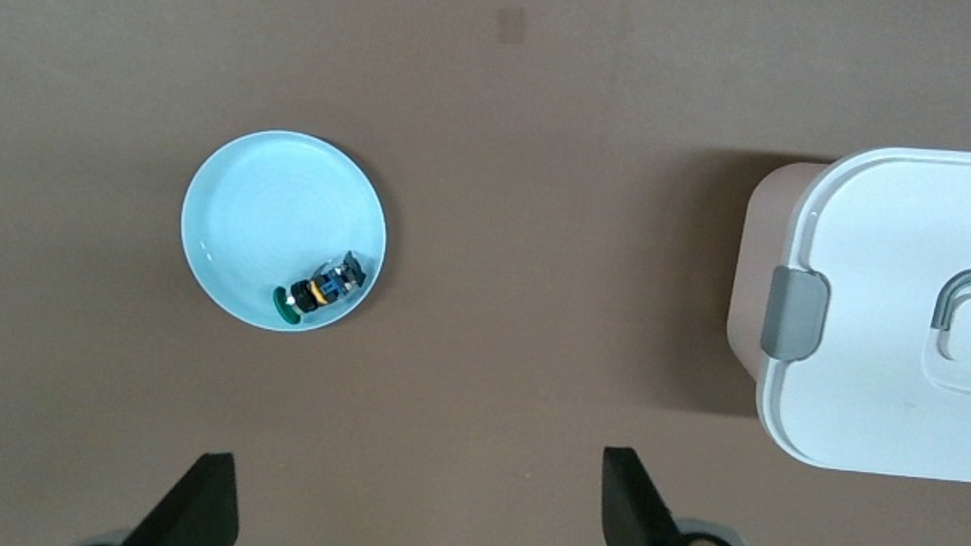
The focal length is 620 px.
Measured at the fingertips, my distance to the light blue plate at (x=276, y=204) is 44 centimetres.
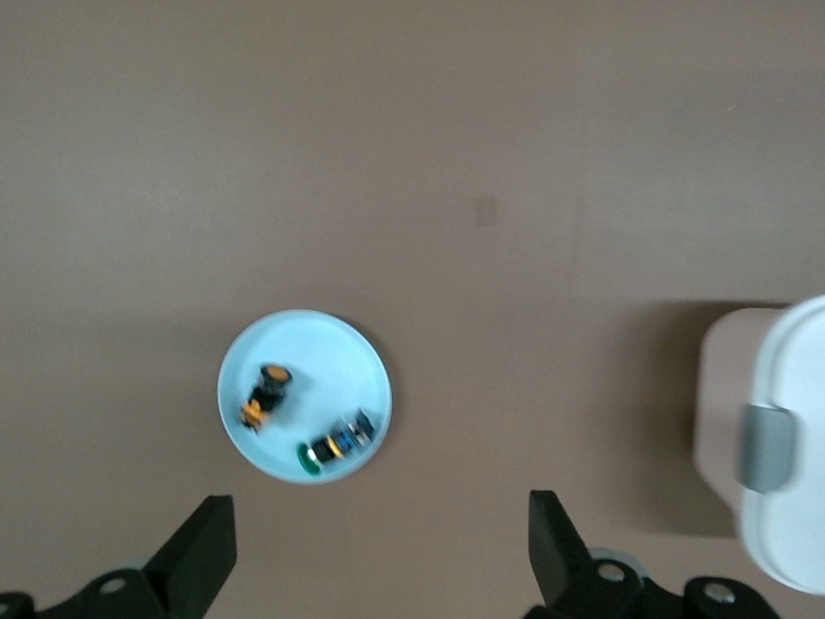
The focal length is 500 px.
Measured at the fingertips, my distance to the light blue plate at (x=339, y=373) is 38 centimetres.
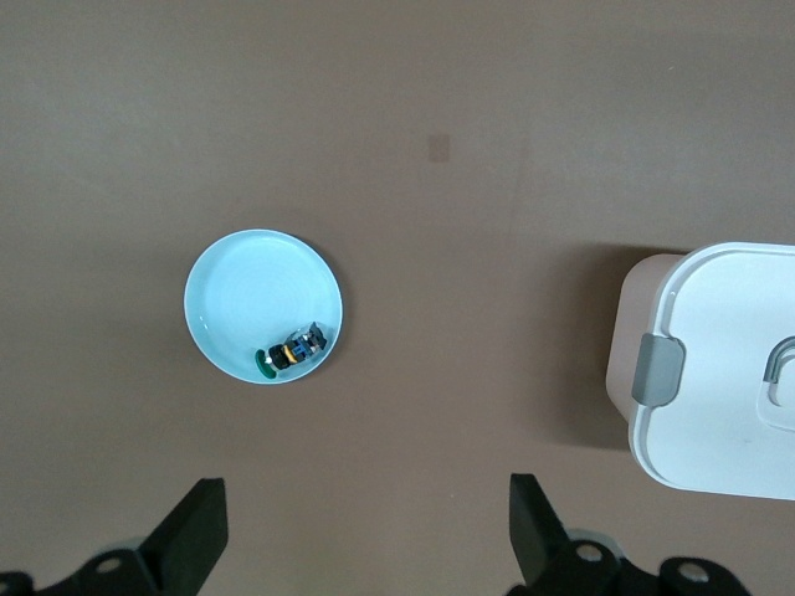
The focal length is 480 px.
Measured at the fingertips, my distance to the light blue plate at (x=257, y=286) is 44 centimetres.
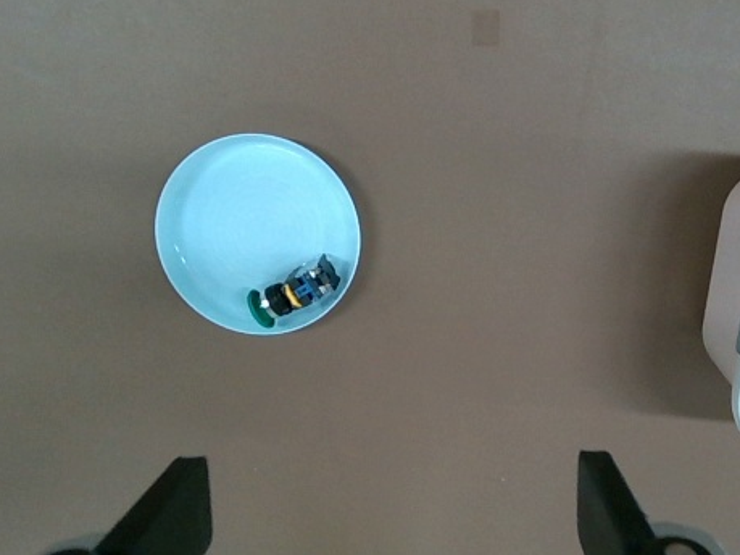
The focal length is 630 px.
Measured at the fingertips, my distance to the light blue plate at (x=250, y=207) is 44 centimetres.
